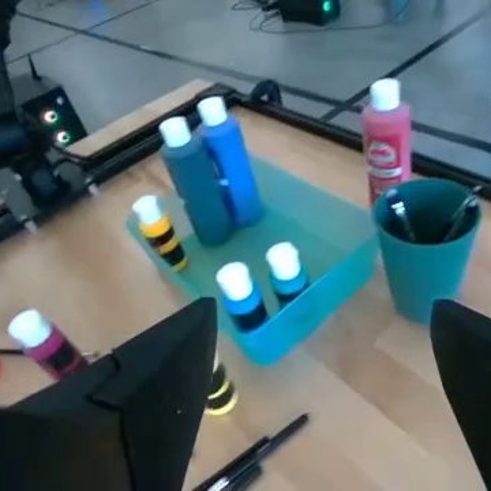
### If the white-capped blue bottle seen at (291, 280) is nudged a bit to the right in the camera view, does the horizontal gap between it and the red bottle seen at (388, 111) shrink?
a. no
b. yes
b. yes

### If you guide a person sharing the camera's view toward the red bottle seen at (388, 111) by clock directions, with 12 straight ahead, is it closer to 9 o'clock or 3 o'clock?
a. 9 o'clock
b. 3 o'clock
b. 3 o'clock

